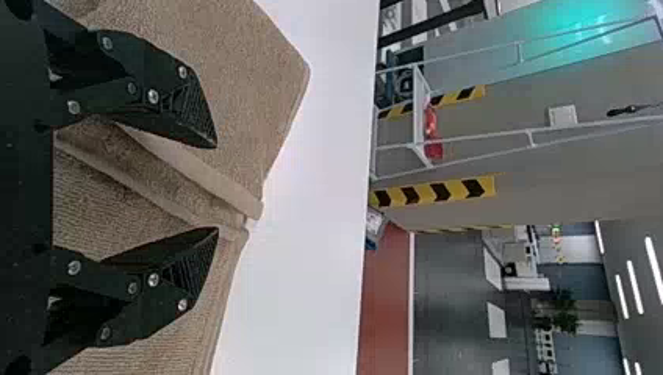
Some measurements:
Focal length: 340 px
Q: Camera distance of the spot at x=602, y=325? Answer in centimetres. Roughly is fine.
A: 1119 centimetres.
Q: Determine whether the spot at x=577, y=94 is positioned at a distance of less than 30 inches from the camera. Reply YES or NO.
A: NO.
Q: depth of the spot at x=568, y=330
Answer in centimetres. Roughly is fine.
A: 1146 centimetres.
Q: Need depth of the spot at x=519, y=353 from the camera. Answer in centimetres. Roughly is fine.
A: 814 centimetres.
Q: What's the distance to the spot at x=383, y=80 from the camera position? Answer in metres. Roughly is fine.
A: 2.52 metres.
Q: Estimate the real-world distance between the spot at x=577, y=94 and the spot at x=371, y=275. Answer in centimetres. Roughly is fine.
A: 160 centimetres.
